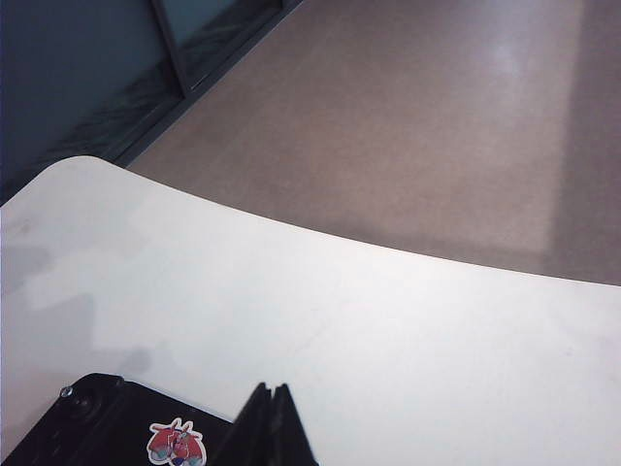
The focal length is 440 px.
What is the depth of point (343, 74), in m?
2.085
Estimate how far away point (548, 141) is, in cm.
166.3
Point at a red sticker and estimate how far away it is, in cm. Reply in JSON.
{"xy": [177, 443], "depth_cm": 31.8}
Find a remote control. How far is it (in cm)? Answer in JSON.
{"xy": [107, 426], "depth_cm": 32.4}
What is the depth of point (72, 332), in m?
0.415
